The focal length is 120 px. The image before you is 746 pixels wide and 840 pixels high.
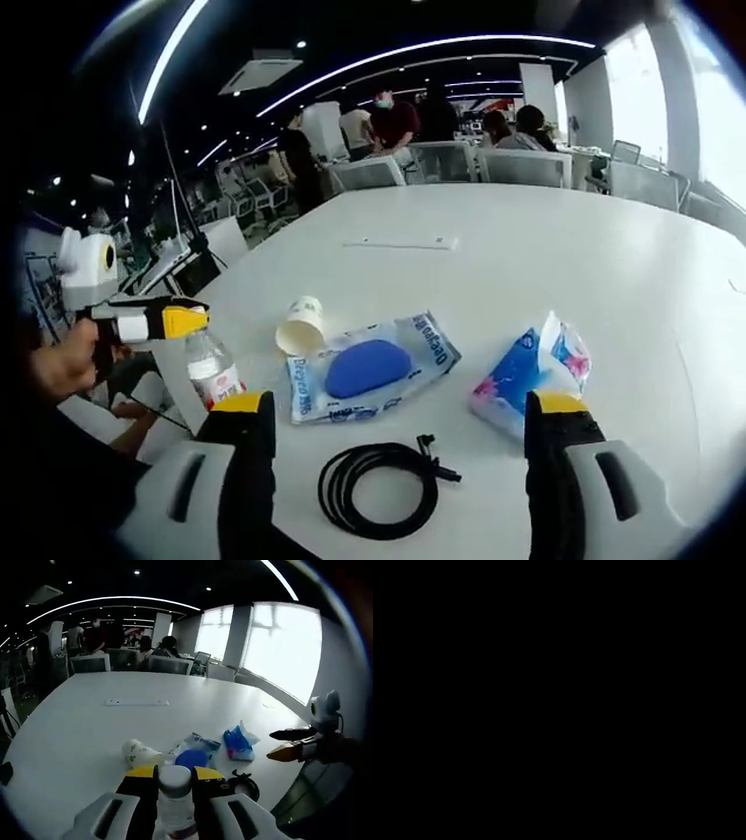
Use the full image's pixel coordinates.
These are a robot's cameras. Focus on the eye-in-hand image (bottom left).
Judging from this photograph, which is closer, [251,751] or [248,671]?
[251,751]

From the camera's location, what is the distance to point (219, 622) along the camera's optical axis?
313.3 cm

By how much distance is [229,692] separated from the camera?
0.899m

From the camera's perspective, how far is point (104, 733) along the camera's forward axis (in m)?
0.350

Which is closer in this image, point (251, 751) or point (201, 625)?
point (251, 751)

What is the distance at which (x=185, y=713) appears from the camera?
1.744 ft

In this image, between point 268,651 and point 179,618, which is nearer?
point 268,651

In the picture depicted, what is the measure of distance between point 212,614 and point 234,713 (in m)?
4.369

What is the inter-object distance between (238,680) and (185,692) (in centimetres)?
217.2

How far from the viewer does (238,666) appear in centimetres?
265.3

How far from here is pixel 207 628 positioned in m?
3.707

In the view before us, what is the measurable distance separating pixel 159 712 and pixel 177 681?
0.457 metres

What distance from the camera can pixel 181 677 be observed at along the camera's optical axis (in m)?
1.018

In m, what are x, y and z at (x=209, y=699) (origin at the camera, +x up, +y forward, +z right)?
(0.053, 0.716, 0.165)

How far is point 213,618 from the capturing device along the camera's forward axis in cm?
332.5

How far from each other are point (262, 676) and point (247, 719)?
2.176 m

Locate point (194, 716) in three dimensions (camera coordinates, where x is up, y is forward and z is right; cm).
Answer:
(-3.6, 52.5, 5.7)
